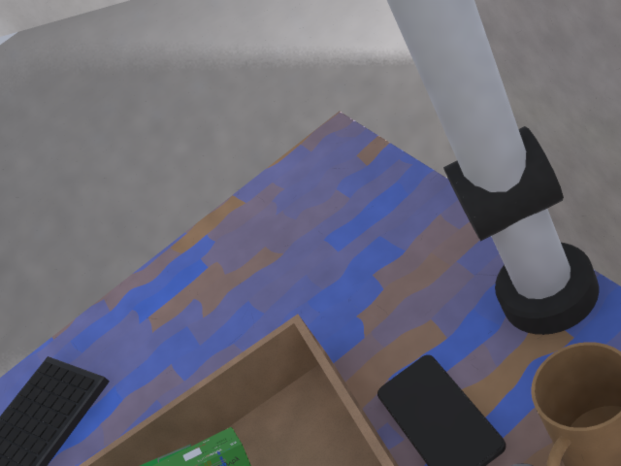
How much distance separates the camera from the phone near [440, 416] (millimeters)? 847 mm
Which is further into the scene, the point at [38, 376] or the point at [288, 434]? The point at [38, 376]
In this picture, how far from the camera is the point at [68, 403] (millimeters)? 1101 mm
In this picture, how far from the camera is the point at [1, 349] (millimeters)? 2767 mm
